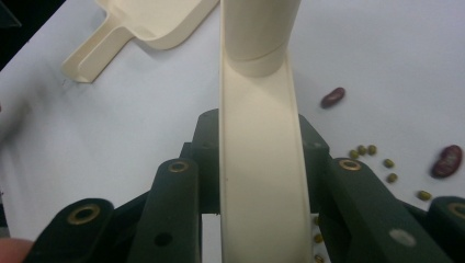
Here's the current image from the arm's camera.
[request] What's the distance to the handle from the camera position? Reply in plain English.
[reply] From where the picture was taken, the handle is about 9.6 inches away.
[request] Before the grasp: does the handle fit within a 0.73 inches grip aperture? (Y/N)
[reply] N
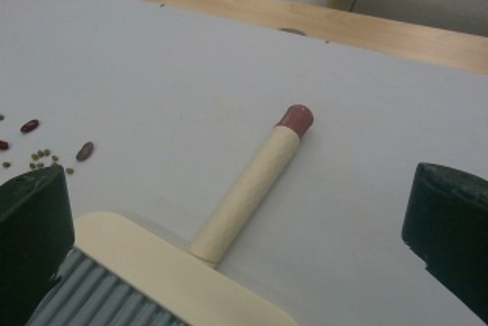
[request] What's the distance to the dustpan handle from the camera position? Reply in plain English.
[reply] From where the picture was taken, the dustpan handle is about 8.7 inches away.
